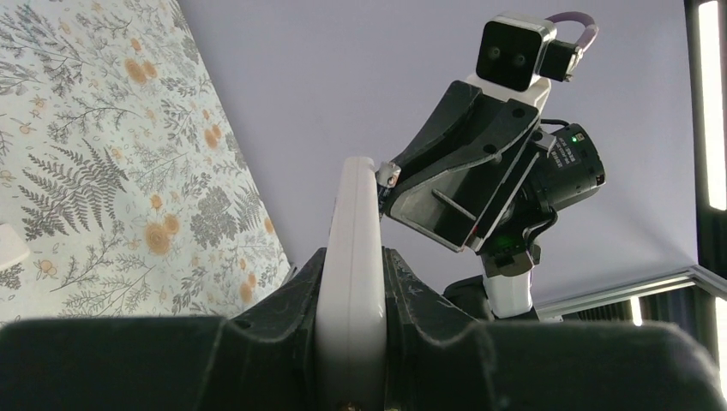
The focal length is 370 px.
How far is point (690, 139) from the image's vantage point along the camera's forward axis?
2.553 ft

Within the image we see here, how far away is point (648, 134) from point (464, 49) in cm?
43.8

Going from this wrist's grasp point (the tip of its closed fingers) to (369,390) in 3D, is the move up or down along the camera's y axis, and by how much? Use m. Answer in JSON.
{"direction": "down", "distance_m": 0.021}

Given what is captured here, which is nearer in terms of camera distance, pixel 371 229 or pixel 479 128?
pixel 371 229

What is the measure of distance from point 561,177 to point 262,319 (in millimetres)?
282

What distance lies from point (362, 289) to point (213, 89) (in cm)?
81.7

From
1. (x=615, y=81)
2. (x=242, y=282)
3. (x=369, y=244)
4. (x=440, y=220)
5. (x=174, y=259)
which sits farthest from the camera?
(x=615, y=81)

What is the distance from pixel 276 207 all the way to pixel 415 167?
2.402 feet

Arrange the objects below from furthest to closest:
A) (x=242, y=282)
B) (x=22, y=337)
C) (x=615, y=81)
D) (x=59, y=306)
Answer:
(x=615, y=81) > (x=242, y=282) > (x=59, y=306) > (x=22, y=337)

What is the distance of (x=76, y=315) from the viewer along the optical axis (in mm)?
361

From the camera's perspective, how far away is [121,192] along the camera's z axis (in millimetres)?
463

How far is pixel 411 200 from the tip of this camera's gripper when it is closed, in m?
0.057

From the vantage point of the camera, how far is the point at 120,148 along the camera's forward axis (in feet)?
1.581

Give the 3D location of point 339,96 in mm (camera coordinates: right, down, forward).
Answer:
(-56, -249, 810)

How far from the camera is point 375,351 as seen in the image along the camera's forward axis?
7.9 centimetres

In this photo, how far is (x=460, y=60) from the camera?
2.532 feet

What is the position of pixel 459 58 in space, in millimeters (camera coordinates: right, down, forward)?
(197, -317, 770)

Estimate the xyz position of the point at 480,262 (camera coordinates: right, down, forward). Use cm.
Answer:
(28.5, 13.1, 90.9)

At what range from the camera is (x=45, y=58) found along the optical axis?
412 mm

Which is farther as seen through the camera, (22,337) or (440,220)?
(440,220)

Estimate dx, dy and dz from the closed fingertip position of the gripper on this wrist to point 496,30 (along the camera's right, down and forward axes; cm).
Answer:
(9.0, -13.9, 9.6)

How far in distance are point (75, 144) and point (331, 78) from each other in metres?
0.508

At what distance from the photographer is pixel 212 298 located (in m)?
0.578

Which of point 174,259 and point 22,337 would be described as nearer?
point 22,337

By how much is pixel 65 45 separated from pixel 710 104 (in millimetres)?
1102

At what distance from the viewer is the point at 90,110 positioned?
45.1 centimetres

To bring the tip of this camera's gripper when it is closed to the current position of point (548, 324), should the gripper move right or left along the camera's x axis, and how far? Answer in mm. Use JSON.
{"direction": "right", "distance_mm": 20}
